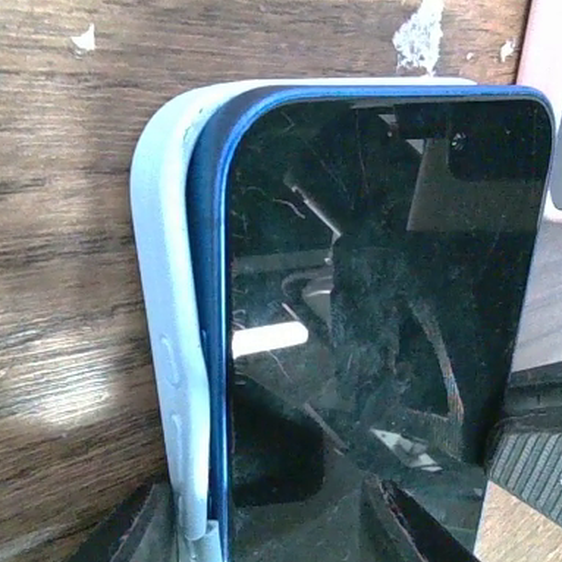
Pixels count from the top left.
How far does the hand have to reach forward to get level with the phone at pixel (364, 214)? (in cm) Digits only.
1.4

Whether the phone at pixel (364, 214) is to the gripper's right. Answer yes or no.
yes

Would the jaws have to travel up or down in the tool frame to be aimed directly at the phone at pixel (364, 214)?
up

